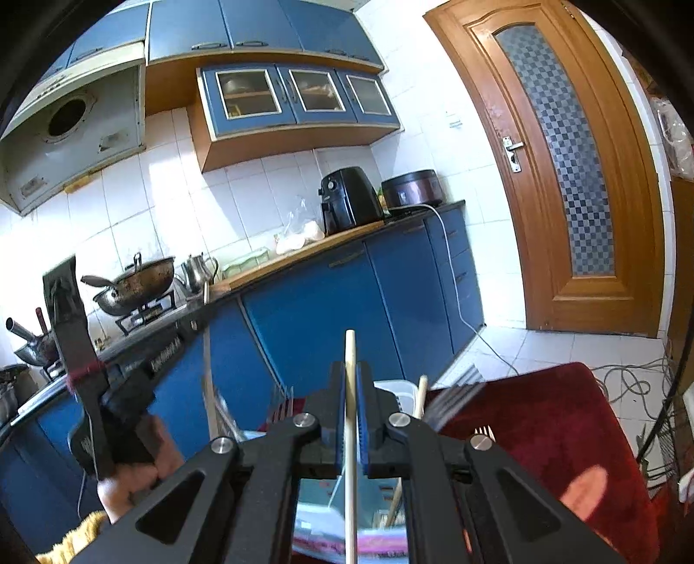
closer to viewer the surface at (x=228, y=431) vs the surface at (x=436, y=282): surface at (x=228, y=431)
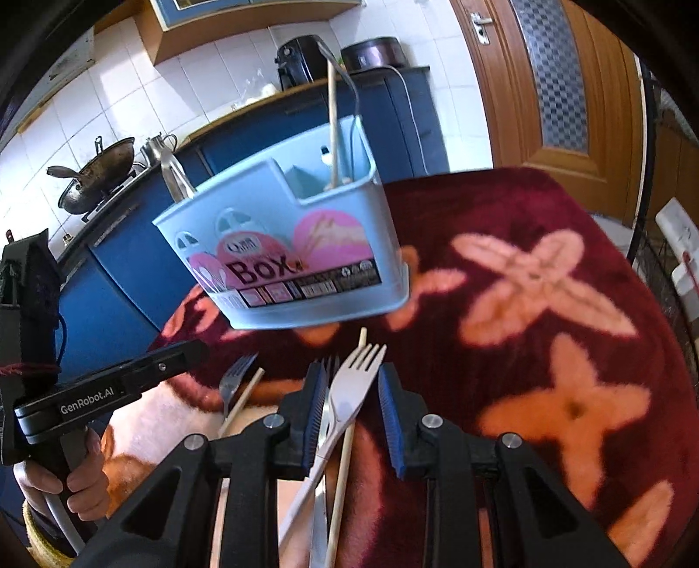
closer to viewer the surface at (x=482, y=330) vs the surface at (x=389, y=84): surface at (x=482, y=330)
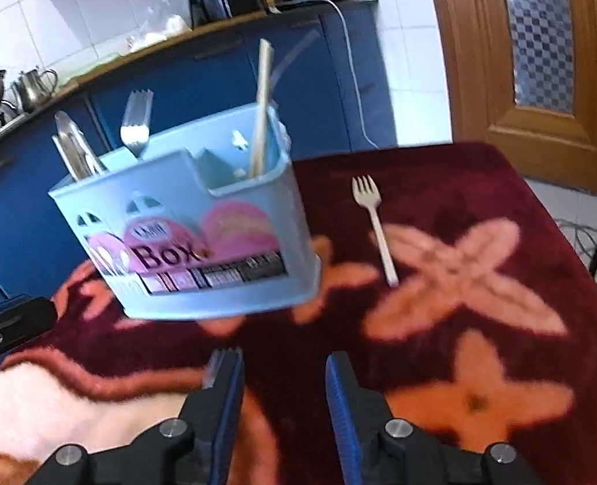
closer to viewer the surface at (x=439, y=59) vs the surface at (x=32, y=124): surface at (x=32, y=124)
